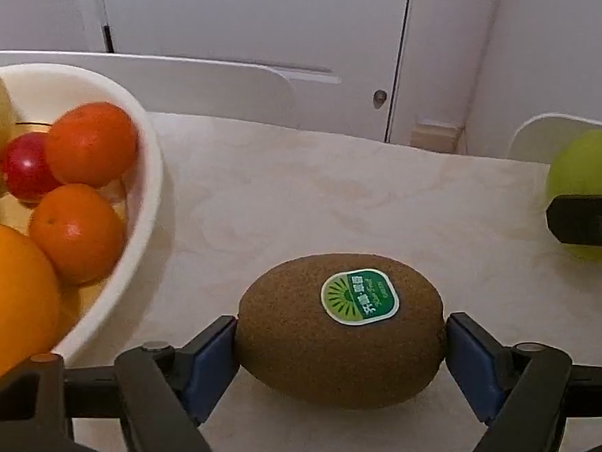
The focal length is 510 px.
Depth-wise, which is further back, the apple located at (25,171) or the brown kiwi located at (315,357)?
The apple sits farther back.
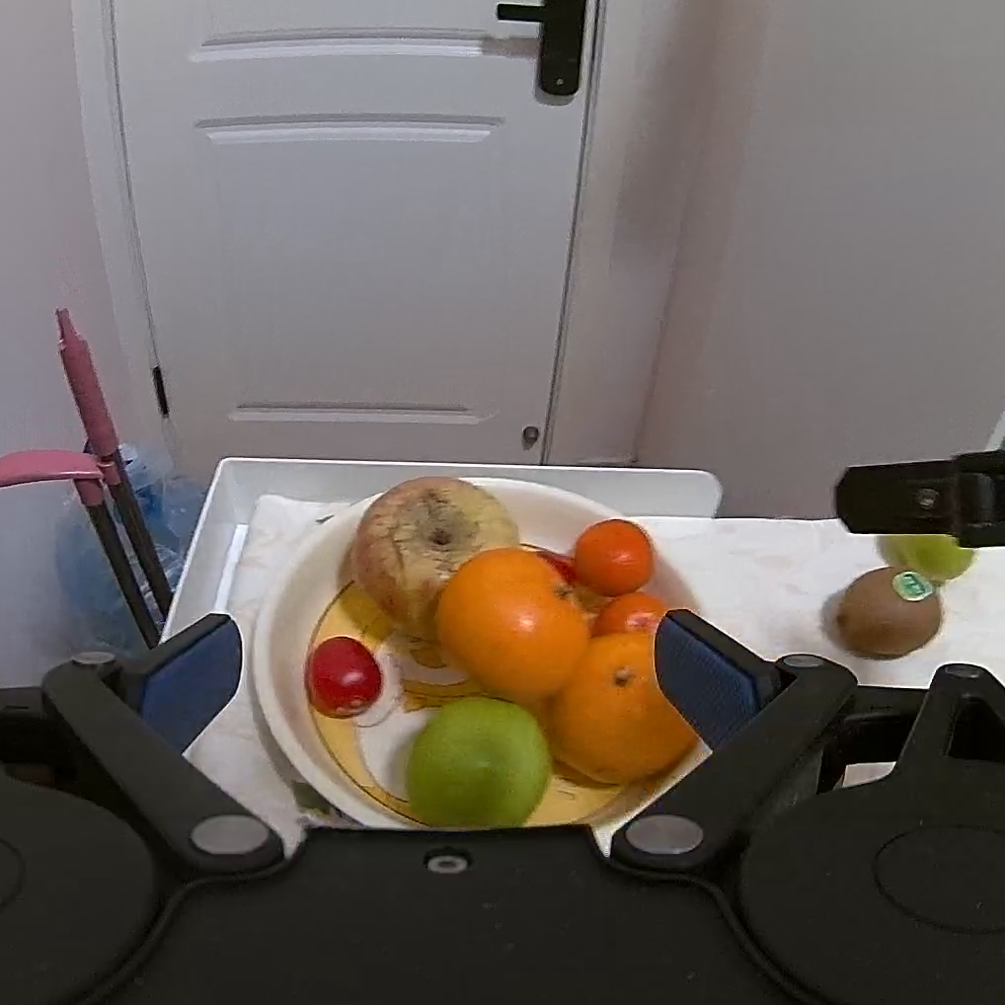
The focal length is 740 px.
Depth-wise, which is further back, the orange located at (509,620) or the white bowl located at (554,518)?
The white bowl sits farther back.
